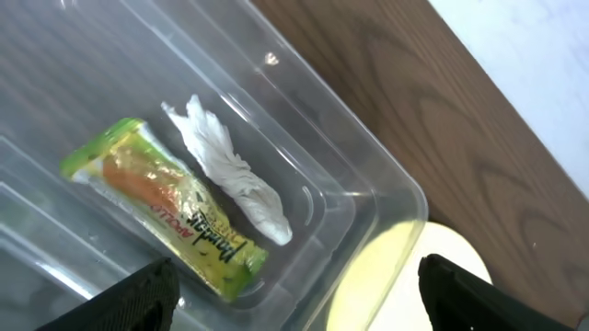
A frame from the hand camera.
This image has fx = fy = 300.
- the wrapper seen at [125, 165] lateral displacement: Left 10.6cm.
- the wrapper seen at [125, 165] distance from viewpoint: 18.5cm.
